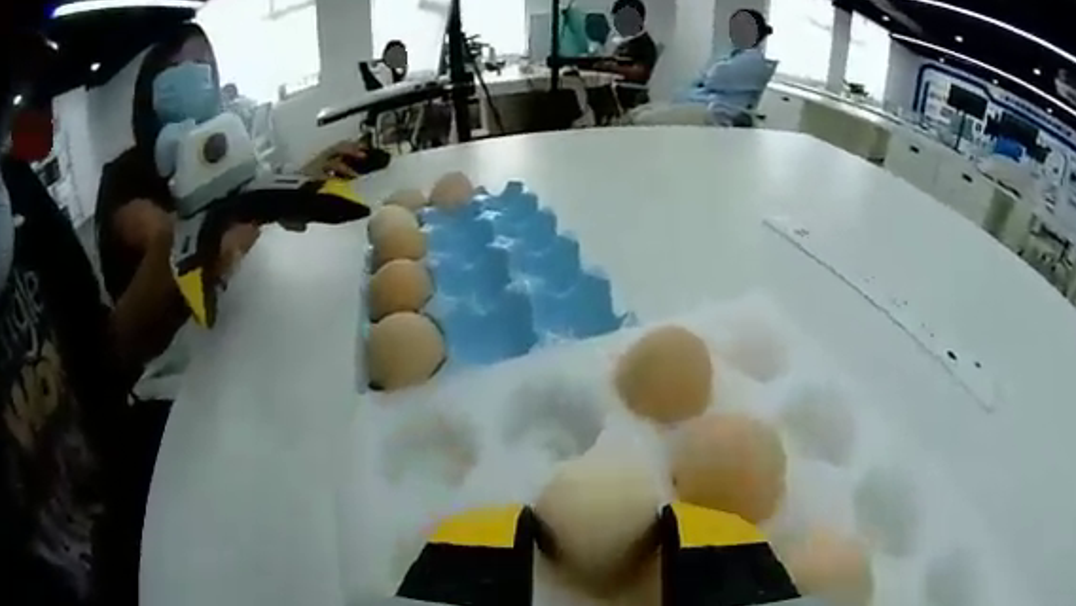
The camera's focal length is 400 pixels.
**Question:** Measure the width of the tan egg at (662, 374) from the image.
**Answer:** 4.0 centimeters or so.

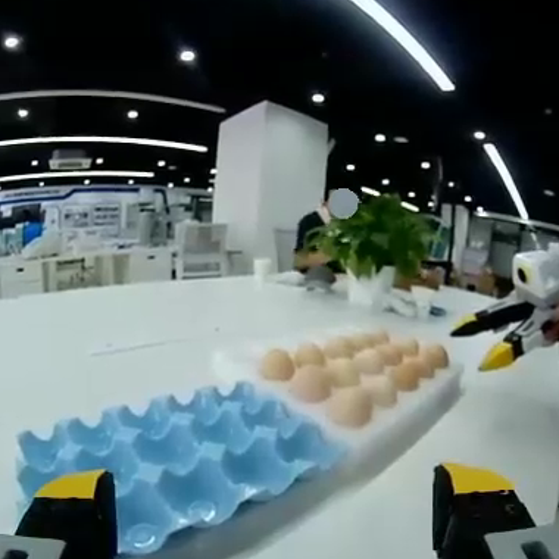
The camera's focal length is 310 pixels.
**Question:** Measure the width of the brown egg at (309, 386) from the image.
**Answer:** 3.9 centimeters or so.

